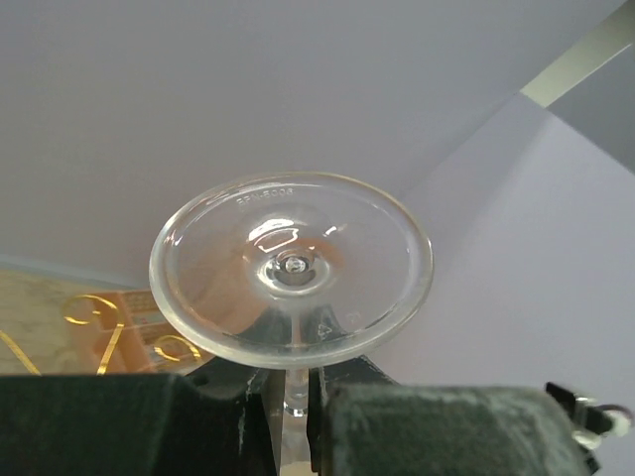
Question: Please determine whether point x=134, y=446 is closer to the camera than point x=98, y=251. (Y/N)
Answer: Y

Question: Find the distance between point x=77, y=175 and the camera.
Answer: 662 mm

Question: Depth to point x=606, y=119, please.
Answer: 1111 mm

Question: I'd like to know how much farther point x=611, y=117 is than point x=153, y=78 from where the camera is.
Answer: 517 mm

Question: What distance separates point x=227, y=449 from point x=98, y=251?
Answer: 870 mm

